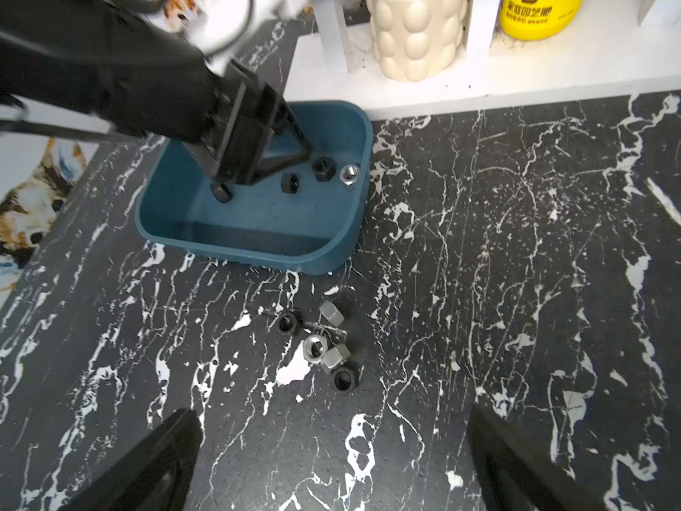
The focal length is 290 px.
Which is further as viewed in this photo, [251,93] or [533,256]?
[533,256]

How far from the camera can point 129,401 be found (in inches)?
11.58

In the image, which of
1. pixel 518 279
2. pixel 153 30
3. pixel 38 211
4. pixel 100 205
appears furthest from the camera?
pixel 38 211

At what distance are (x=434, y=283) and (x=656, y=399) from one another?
15.9 centimetres

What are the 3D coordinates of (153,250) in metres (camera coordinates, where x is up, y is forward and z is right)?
(0.006, 0.365, -0.243)

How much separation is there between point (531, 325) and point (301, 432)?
0.679 feet

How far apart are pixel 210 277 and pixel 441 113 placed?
321mm

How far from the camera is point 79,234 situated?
0.412m

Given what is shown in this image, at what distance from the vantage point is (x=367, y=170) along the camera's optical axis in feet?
0.826

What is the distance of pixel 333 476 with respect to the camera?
22.5cm

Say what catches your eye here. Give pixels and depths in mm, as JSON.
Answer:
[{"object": "black veined counter", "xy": [557, 265], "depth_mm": 243}]

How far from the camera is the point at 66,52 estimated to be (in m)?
0.140

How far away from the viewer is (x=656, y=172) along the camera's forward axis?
25.1cm

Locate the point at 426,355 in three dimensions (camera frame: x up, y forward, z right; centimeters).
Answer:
(-7.9, 24.1, 7.2)

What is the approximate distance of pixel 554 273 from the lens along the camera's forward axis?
0.790 ft

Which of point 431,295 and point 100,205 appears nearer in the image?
point 431,295

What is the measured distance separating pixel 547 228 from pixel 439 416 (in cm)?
17.8

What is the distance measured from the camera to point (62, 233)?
423mm
